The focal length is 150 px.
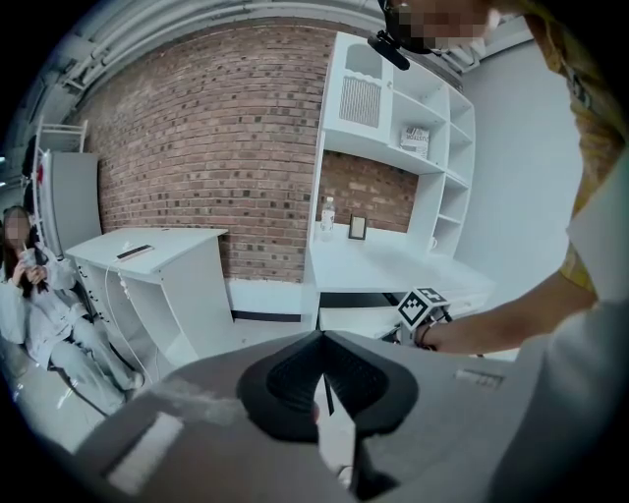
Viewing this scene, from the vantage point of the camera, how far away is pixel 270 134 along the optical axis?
0.721 meters

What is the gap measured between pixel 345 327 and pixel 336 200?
73.3cm

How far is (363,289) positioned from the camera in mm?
371

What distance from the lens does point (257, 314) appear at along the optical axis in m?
1.092

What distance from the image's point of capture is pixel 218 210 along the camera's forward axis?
2.750ft

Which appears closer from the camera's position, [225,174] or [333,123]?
[333,123]

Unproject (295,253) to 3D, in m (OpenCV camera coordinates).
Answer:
(-0.153, 0.009, 1.009)

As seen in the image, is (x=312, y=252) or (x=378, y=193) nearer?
(x=312, y=252)

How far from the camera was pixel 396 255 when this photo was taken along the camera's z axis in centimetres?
68.6

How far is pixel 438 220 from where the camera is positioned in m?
0.918

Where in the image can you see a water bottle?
(326,219)

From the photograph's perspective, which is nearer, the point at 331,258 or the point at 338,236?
the point at 331,258

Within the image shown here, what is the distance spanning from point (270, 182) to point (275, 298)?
31.94 inches

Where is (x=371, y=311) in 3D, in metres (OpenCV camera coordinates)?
(0.181, 0.198, 0.459)

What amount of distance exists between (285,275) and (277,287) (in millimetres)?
104

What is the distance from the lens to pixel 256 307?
1.079 metres

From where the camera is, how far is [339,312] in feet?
1.460

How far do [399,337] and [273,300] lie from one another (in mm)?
974
